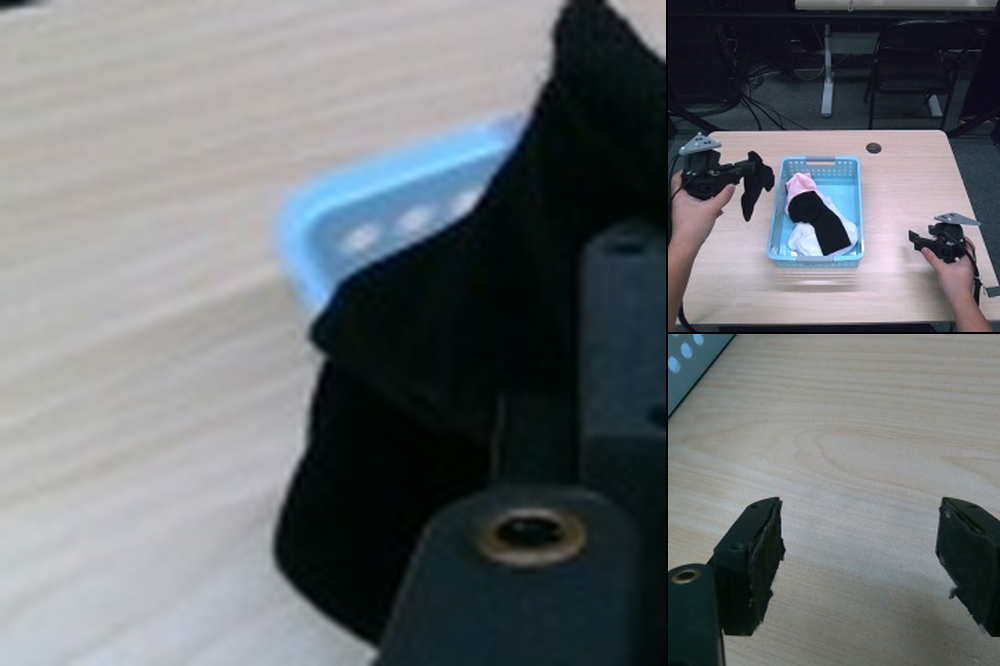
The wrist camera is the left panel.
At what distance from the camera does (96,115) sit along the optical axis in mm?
472

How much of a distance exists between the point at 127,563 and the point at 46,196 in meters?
0.136

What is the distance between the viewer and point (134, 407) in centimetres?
39.8

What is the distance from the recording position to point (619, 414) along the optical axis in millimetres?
82

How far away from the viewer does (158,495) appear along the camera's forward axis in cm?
38.1

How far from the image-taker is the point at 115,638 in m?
0.356

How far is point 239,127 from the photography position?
0.467 meters

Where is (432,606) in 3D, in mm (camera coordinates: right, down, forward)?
(5, 14, 68)

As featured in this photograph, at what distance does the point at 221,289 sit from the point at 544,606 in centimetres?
36.1

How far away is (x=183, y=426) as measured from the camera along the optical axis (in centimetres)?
39.4

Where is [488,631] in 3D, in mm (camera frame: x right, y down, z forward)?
(8, 14, 65)

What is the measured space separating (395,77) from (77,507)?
19.3cm

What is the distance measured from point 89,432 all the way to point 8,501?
1.09 inches

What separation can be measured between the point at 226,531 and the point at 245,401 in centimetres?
4.2

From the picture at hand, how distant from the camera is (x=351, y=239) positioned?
1.115ft

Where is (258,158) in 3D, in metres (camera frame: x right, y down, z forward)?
(-0.023, -0.058, 0.459)

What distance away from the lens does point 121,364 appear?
40.8 cm
